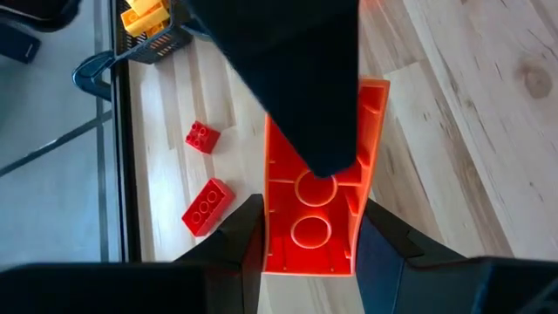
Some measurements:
[request] If you had to point to where the yellow block at (136, 23) is, would you point right or left of centre?
Options: left | right
[reply] left
[request] If this photo were printed across a two-page spread, which page would the yellow block at (136, 23) be on, right or left?
Options: right | left
[reply] left
[request] Were the two exactly the same model, which would appear tinier in this gripper's view, the red block at (212, 201) or the orange block at (315, 206)?
Options: the orange block | the red block
[reply] the red block
[request] If the camera's view of one object were obstructed by the other after lining them up, which would be getting obstructed, the red block at (212, 201) or the orange block at (315, 206)?
Options: the red block | the orange block
[reply] the red block
[request] Leave the leftmost of the two items and take the other. Which one gets taken, the red block at (212, 201) or the orange block at (315, 206)?
Options: the red block | the orange block
[reply] the orange block
[request] In a top-to-bottom list of what's in the photo, would the orange block at (315, 206) be placed ahead of the yellow block at (136, 23)?
Options: yes | no
[reply] no
